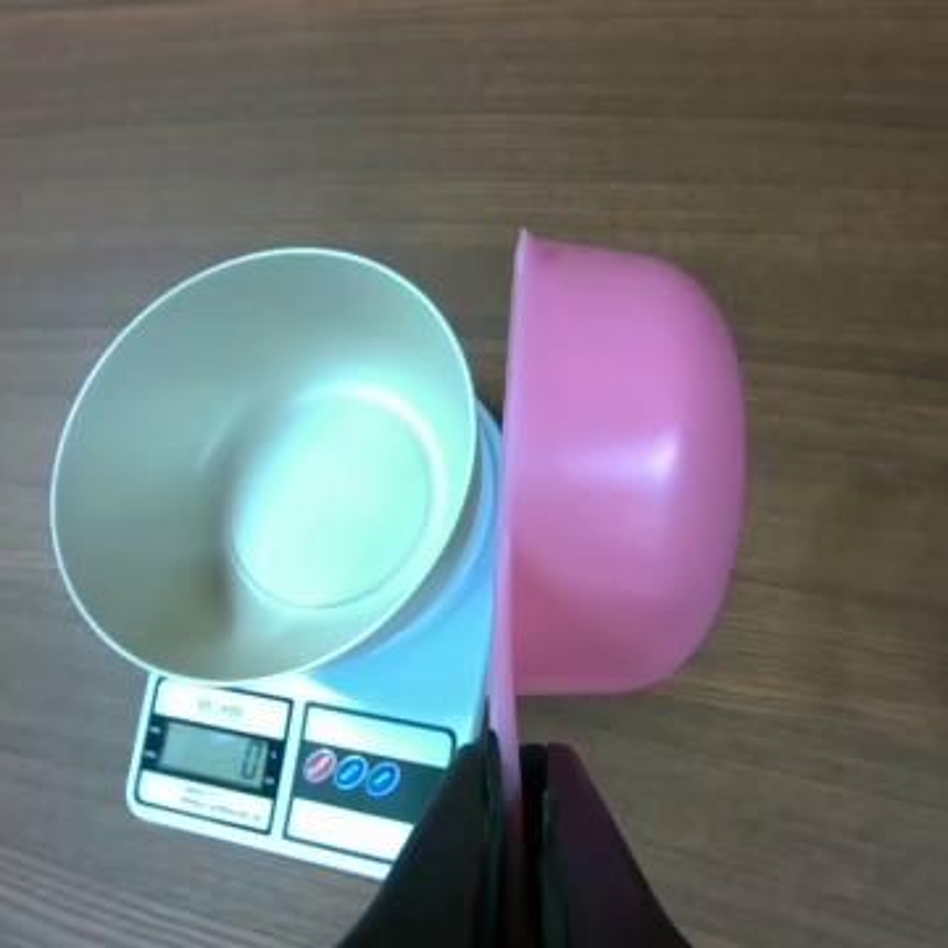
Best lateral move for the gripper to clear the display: right.
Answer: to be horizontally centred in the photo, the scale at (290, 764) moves right.
